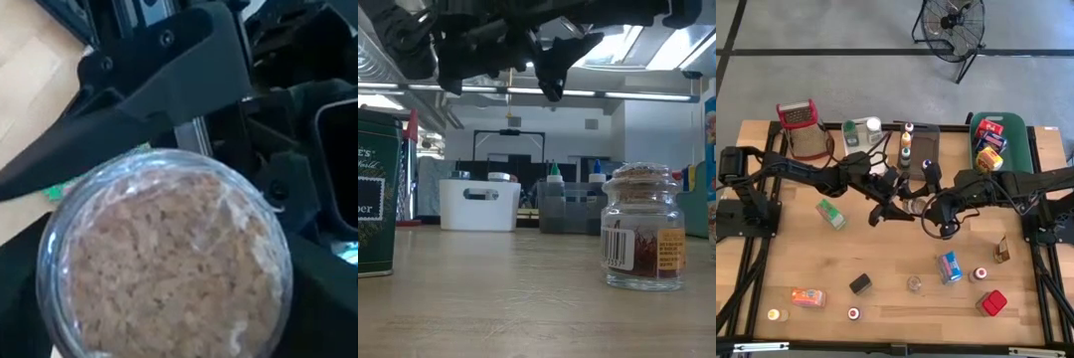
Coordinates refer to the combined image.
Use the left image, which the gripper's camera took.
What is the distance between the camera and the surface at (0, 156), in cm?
39.2 cm

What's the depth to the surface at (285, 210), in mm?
157 mm

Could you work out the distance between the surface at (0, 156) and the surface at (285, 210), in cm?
30.9 cm

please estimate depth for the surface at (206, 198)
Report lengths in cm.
7.1 cm

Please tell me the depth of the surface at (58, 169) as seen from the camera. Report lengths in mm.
105 mm

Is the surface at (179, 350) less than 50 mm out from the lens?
no

